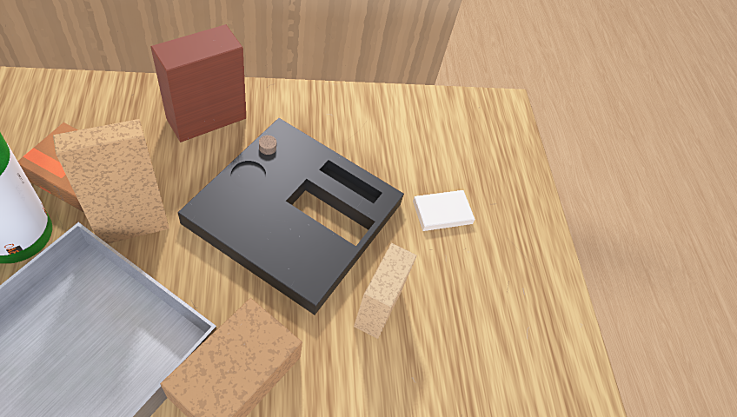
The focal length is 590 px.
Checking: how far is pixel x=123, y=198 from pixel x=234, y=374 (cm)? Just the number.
17
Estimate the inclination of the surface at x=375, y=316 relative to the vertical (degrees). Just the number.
0
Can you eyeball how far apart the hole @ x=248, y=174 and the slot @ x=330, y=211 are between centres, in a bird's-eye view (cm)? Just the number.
9
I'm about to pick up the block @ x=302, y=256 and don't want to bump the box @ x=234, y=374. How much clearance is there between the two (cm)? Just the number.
3
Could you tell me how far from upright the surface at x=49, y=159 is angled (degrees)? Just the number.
90
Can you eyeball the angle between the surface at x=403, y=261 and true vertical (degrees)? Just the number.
90
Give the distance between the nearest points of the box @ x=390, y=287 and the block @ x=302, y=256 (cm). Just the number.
3
